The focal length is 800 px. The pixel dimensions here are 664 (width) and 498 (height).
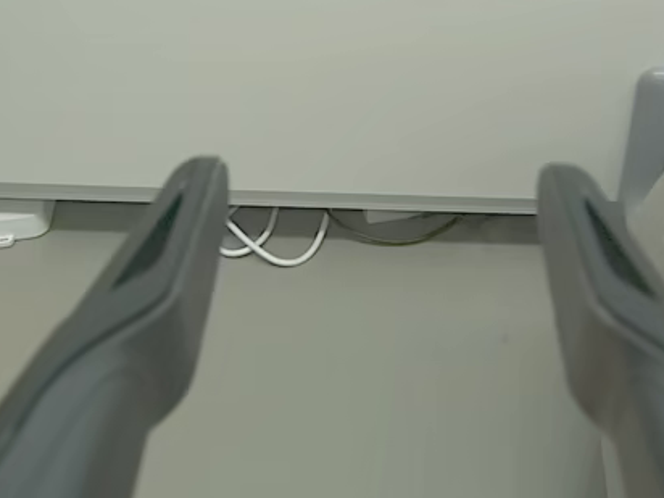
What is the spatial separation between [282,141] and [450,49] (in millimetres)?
204

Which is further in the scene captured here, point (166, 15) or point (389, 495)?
point (166, 15)

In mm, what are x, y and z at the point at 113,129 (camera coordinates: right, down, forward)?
(-233, -128, 843)

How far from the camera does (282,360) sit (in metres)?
0.792

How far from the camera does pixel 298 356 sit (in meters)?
0.794

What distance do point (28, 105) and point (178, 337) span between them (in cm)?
82.4

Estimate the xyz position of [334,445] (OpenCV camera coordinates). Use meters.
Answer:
(0.002, 0.169, 0.714)

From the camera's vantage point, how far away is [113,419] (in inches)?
3.01

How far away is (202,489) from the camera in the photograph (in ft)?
2.267

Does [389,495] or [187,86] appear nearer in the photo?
[389,495]

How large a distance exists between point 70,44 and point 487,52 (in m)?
0.412

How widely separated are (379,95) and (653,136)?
27.9 centimetres

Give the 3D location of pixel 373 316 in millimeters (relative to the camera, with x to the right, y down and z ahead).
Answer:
(42, 68, 829)

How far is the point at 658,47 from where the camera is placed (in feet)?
2.311

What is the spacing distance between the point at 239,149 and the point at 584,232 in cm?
76.5

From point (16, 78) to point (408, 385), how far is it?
19.77 inches

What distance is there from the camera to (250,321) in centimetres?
83.6

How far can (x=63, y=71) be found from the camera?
803mm

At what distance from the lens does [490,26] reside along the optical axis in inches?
28.02

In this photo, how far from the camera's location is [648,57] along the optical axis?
0.712 metres
